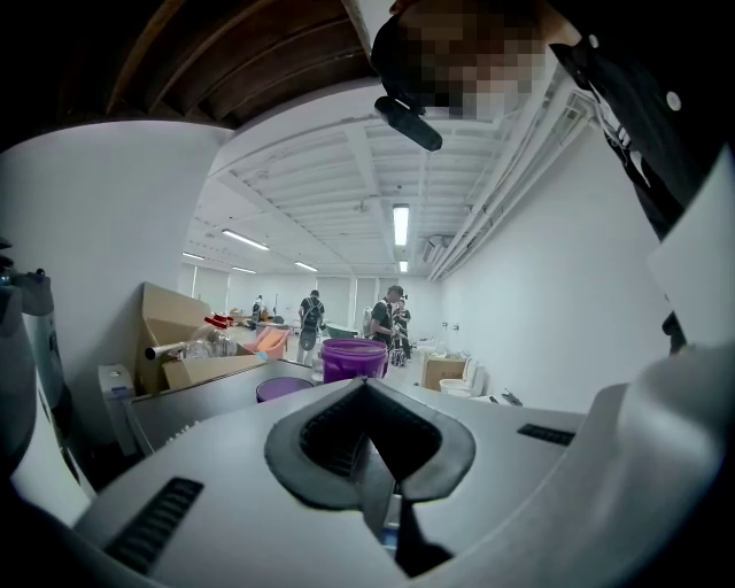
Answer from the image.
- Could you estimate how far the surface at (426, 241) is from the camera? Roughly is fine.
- The camera is 136 in from the surface at (426, 241).
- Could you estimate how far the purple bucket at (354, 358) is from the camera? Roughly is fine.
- The camera is 13 in from the purple bucket at (354, 358).
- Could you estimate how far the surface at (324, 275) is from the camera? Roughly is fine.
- The camera is 197 in from the surface at (324, 275).
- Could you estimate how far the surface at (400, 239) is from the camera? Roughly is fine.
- The camera is 107 in from the surface at (400, 239).
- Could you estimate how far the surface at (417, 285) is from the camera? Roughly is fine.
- The camera is 187 in from the surface at (417, 285).
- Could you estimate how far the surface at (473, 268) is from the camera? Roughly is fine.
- The camera is 112 in from the surface at (473, 268).
